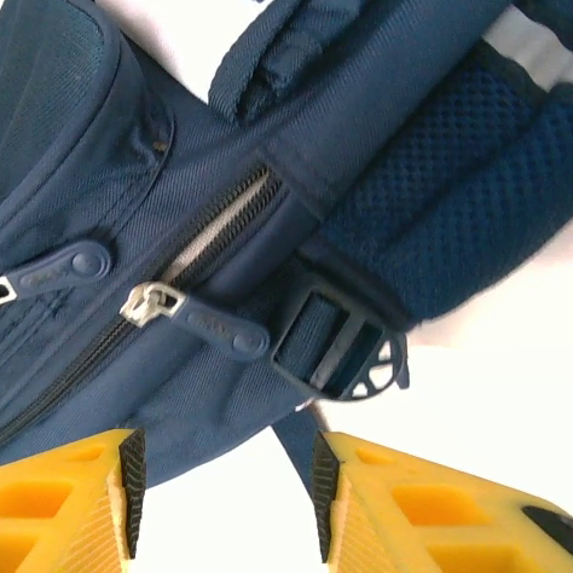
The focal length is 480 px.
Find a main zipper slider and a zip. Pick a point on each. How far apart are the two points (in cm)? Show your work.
Main zipper slider: at (242, 337), depth ≈ 13.3 cm
Zip: at (191, 253), depth ≈ 13.8 cm
Difference across the image ≈ 2.8 cm
Depth difference = 13.8 - 13.3 = 0.5 cm
Straight-line distance = √(difference across the image² + depth difference²) = √(2.8² + 0.5²) = 2.8 cm
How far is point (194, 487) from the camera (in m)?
0.26
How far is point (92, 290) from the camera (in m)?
0.15
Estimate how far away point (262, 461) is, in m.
0.24
